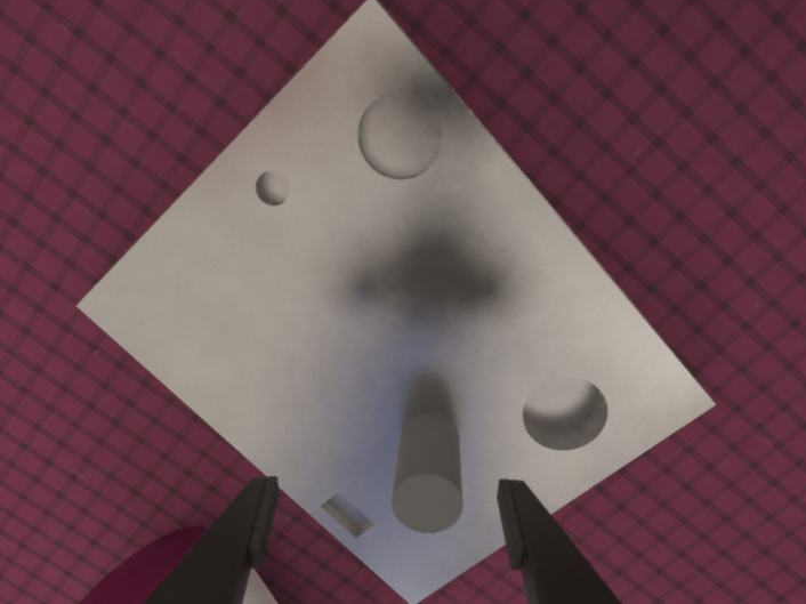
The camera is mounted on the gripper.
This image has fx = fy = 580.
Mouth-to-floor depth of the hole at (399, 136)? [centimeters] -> 0.6
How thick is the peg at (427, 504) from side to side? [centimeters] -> 2.0
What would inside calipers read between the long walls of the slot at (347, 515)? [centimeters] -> 0.9
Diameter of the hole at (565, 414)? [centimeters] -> 2.7
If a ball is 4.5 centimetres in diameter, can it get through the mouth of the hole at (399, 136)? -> No
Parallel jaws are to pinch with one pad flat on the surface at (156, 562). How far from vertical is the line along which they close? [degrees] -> 90
